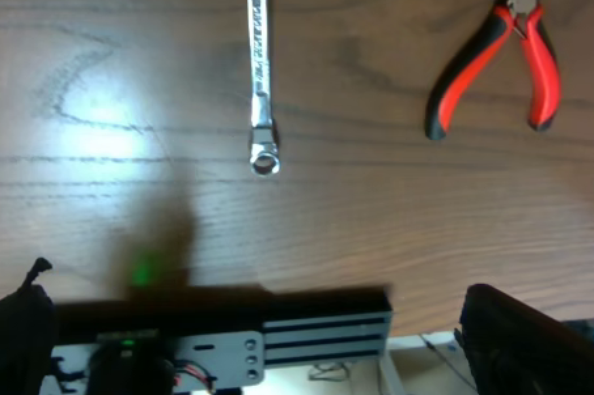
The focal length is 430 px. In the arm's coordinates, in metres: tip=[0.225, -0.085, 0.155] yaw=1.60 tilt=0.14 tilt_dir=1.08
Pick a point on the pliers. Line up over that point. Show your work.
Pliers: pixel (517, 4)
Where the gripper would land: (218, 83)
Offset right in the picture ≈ 0.159 m
Offset up in the picture ≈ 0.043 m
Picture right, in the arm's axes = (cos(yaw), sin(yaw)) = (cos(1.60), sin(1.60)) = (-0.029, 1.000)
Picture up, in the arm's axes = (-sin(yaw), cos(yaw)) = (-1.000, -0.029)
Move = offset right × picture right + offset up × picture up = 0.159 × (-0.029, 1.000) + 0.043 × (-1.000, -0.029) = (-0.048, 0.158) m
New position = tip + move = (0.225, -0.085) + (-0.048, 0.158) = (0.177, 0.073) m
Distance to move = √((-0.048)² + 0.158²) = 0.165 m
Already lined up (within 0.02 m)? 0.165 ≥ 0.02, so no
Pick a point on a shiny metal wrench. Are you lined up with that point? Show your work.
Shiny metal wrench: pixel (264, 160)
Where the gripper would land: (218, 83)
Offset right in the picture ≈ 0.027 m
Offset up in the picture ≈ -0.048 m
Picture right, in the arm's axes = (cos(yaw), sin(yaw)) = (cos(1.60), sin(1.60)) = (-0.029, 1.000)
Picture up, in the arm's axes = (-sin(yaw), cos(yaw)) = (-1.000, -0.029)
Move = offset right × picture right + offset up × picture up = 0.027 × (-0.029, 1.000) + (-0.048) × (-1.000, -0.029) = (0.047, 0.028) m
New position = tip + move = (0.225, -0.085) + (0.047, 0.028) = (0.272, -0.057) m
Distance to move = √(0.047² + 0.028²) = 0.055 m
Lined up (within 0.02 m)? 0.055 ≥ 0.02, so no
